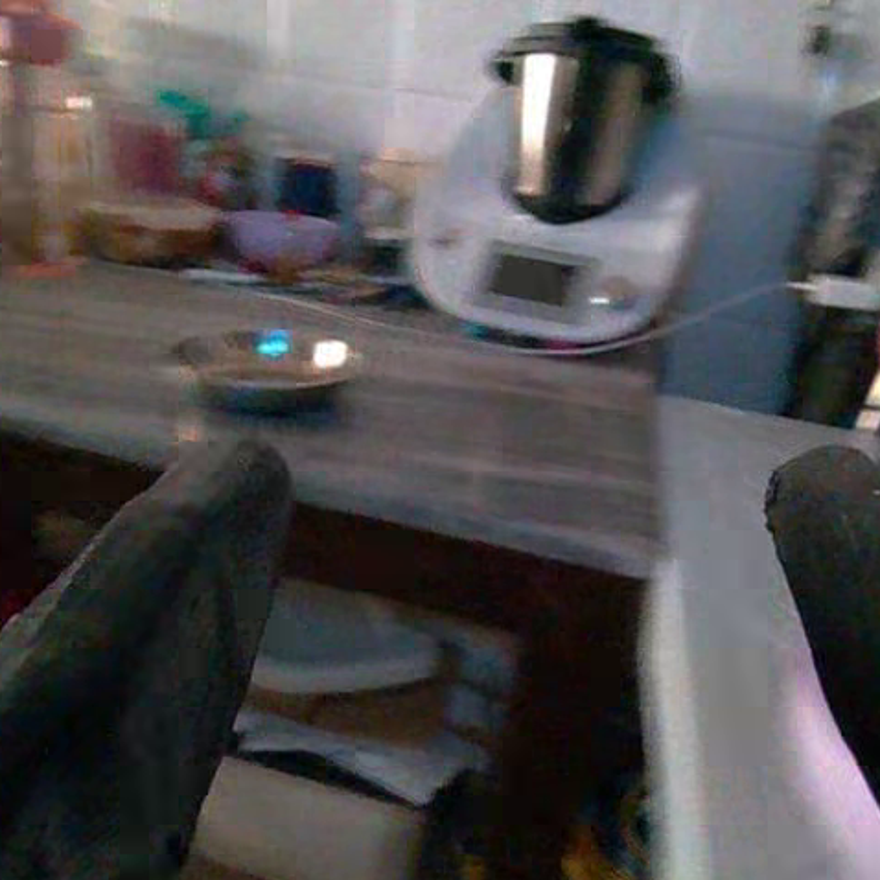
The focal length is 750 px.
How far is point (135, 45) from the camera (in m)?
1.044
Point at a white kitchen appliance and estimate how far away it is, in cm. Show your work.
Pixel: (556, 220)
Edge pixels: (455, 145), (698, 226)
Size in the image = √((698 - 455)² + (226 - 145)²) = 256 px
Real size ≈ 28.9 cm
Distance = focal length · real size / size in the image = 750 · 28.9 / 256 = 84.7 cm
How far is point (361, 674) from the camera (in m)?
0.869
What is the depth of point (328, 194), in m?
1.044
